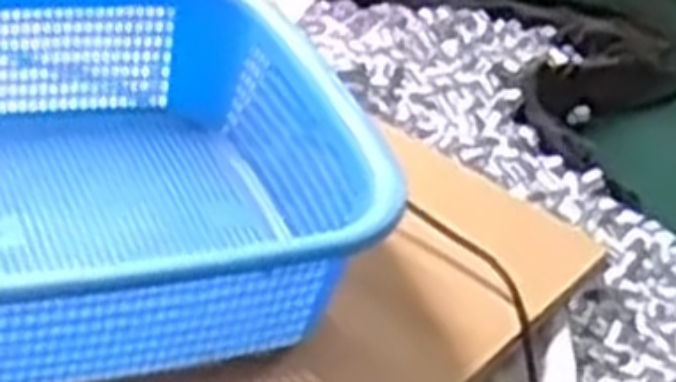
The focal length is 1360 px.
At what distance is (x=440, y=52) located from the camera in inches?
32.06

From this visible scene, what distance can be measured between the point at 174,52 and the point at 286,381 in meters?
0.184

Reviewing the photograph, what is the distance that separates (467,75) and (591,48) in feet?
0.313

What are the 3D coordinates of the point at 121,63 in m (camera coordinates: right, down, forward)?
(-0.102, -0.060, 0.637)

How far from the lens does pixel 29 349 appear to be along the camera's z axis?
1.556ft

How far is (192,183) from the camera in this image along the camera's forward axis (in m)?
0.588

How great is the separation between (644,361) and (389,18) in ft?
1.003

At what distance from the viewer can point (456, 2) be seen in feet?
2.868

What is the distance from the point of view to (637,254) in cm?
69.2

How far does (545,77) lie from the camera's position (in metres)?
0.806

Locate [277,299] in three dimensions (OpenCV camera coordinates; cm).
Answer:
(-2.3, 4.0, 51.2)

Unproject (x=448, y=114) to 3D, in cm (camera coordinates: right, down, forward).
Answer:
(6.0, -4.2, 75.7)

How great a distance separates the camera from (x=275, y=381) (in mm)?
534

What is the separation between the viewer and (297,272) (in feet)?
1.650

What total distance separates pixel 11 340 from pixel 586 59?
0.468 metres

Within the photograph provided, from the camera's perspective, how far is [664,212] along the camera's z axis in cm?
75.4
